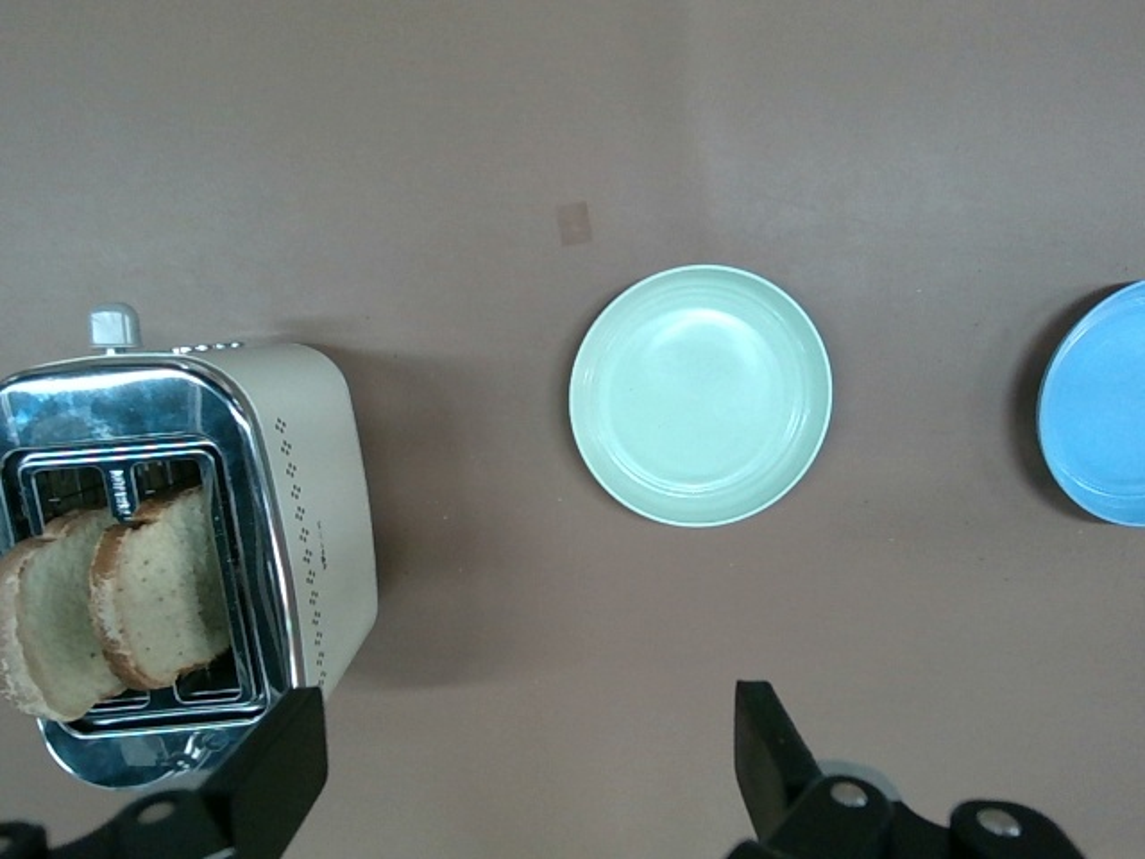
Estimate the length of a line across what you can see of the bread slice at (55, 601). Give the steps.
Real size ≈ 10.2 cm
Edges: (51, 521), (63, 719)
Apparent size = √((63 − 51)² + (719 − 521)²) = 198 px
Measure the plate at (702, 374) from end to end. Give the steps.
Real size ≈ 20.0 cm
Edges: (569, 395), (831, 395)
Apparent size = 831 − 569 = 262 px
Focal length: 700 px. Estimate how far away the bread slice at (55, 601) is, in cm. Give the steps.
Distance = focal length × real size / apparent size = 700 × 10.2 / 198 = 36.1 cm
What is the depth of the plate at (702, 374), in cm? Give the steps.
Distance = focal length × real size / apparent size = 700 × 20.0 / 262 = 53.4 cm
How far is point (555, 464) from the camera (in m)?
0.553
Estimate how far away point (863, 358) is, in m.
0.545
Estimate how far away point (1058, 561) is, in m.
0.579
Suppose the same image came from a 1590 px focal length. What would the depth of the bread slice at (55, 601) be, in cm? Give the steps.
Distance = focal length × real size / apparent size = 1590 × 10.2 / 198 = 81.9 cm
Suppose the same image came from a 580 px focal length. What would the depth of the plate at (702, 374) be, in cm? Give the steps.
Distance = focal length × real size / apparent size = 580 × 20.0 / 262 = 44.3 cm
